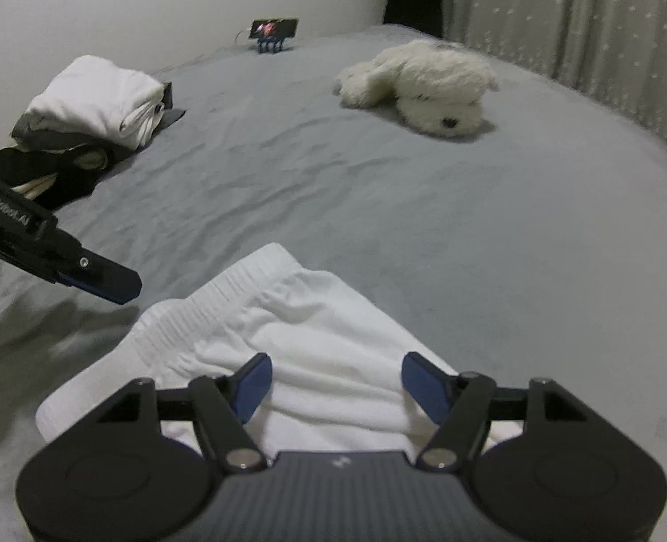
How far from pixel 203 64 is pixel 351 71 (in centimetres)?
56.5

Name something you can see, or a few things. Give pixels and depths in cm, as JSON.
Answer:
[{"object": "stand", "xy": [271, 41], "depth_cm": 85.9}, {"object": "white plush dog", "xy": [428, 87], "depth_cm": 35.5}, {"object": "grey bed", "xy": [379, 207], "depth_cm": 27.7}]

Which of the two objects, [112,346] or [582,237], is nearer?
[112,346]

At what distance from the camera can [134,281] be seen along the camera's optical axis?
0.164 m

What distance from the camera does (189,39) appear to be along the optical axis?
40.79 inches

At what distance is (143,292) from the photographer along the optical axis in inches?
8.38

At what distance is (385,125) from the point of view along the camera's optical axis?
40.1 centimetres

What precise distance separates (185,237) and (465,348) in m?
0.226

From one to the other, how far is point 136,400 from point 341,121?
0.412 m

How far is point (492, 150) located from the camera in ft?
1.216

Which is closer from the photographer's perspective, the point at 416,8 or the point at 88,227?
the point at 88,227

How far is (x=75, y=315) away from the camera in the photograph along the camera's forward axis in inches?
7.68

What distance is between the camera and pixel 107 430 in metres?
0.054

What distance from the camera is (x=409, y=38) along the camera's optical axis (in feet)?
3.648

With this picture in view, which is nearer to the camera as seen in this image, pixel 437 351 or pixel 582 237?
pixel 437 351

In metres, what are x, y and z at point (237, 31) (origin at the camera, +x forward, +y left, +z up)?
(1.176, 0.446, 1.104)

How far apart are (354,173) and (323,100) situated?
0.234 m

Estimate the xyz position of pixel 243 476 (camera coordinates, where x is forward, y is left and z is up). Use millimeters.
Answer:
(48, 16, -36)
